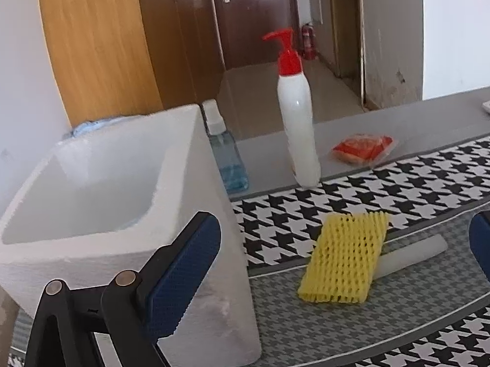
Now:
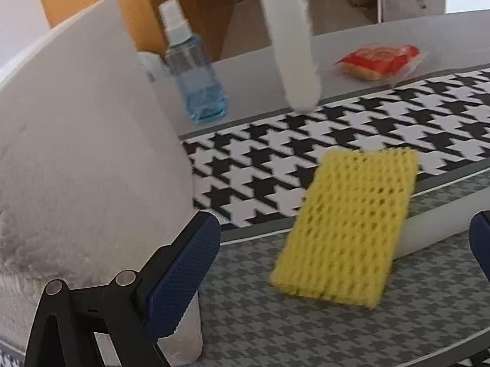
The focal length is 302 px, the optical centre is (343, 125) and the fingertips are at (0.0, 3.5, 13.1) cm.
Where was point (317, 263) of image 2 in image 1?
[327, 280]
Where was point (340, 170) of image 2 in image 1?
[338, 227]
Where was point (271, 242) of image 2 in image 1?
[294, 273]
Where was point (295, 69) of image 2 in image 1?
[303, 158]
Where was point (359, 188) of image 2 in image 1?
[351, 236]
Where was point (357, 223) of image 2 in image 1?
[350, 257]
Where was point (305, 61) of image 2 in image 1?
[310, 153]
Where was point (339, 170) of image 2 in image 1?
[337, 226]
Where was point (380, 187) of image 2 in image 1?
[364, 236]
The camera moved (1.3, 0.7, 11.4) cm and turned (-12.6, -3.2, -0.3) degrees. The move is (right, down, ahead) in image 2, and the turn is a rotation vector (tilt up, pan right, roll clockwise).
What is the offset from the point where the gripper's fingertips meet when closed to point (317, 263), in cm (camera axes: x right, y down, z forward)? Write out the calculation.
In image 1: (327, 280)
Lens distortion: too large to triangulate
Estimated depth ≈ 14.4 cm
Right of the camera ≈ -1.4 cm
Down from the camera ≈ 7.1 cm
From the fingertips = (right, down, depth) - fingertips = (-1.4, 7.1, 14.4) - (0.0, 3.5, 13.1) = (-1.4, 3.6, 1.3) cm
Is that point where the fingertips would close? no
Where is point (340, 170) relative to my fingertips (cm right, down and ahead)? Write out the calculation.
In image 1: (338, 227)
Lens distortion: small
Corrected for the turn = (338, 227) rotated by (12.6, 3.2, 0.3) degrees = (354, 157)
Parallax in x = 354 - 340 = 14 px
Pixels from centre = 354 - 343 = 11 px
Depth = (focal length · move right - pixels from centre · move ahead) / parallax = (302 · 1.3 - 11 · 11.4) / 14 = (392.6 - 125.4) / 14 = 267.2 / 14 = 19.1 cm
Right of the camera = (x - centre x) · depth / focal length = (340 - 343) · 19.1 / 302 = -0.2 cm
Down from the camera = (y - centre y) · depth / focal length = (170 - 125) · 19.1 / 302 = 2.8 cm
From the fingertips = (right, down, depth) - fingertips = (-0.2, 2.8, 19.1) - (0.0, 3.5, 13.1) = (-0.2, -0.7, 6.0) cm
Is that point where the fingertips would close? no
